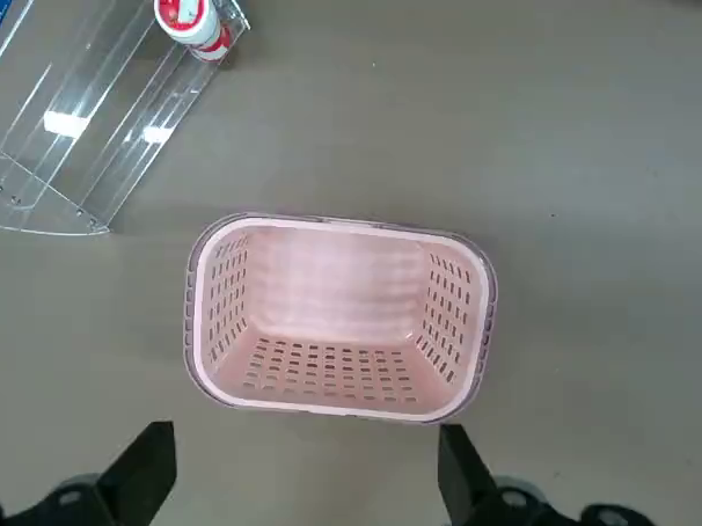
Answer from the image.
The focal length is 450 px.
**Question:** The white-and-red container at pixel [190, 22] — how far ahead of the fingertips along the approach axis?
**Answer:** Still 12.0 in.

**Question:** Vertically, in the gripper's view, how far is the white-and-red container at pixel [190, 22] from the jaws' center line?
**Answer:** Around 10.4 in up, I think.

**Question:** How far left or right should I steer the arm to line up with the white-and-red container at pixel [190, 22]?
**Answer:** Probably 5.3 in left.

